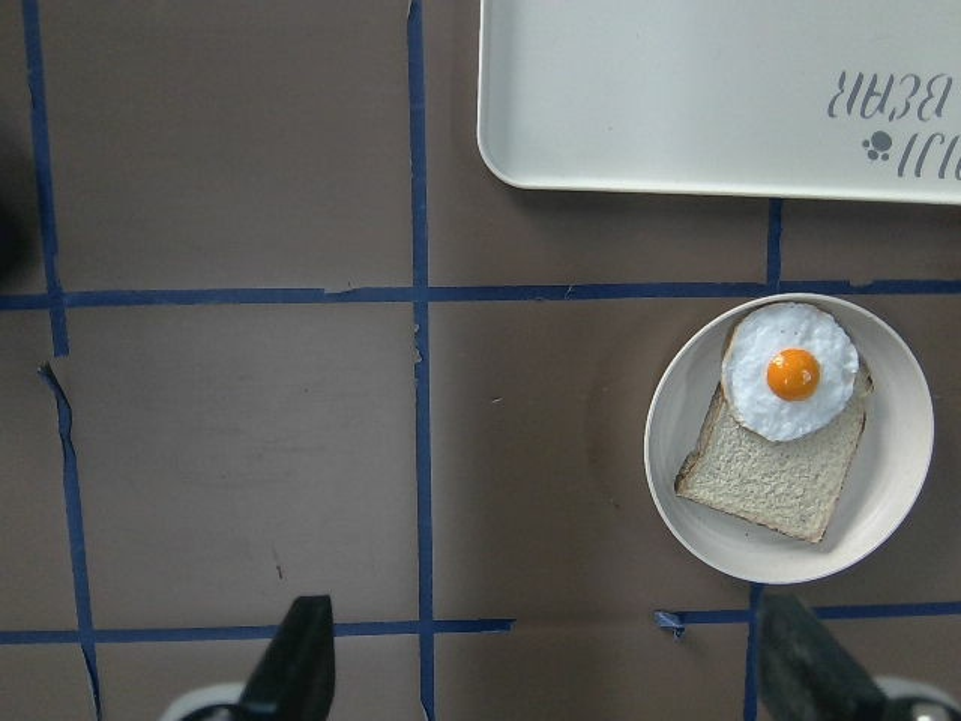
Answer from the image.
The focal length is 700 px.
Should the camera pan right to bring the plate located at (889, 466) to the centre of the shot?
yes
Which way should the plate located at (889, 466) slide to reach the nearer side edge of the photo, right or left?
right
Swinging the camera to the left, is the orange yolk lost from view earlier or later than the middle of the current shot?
earlier
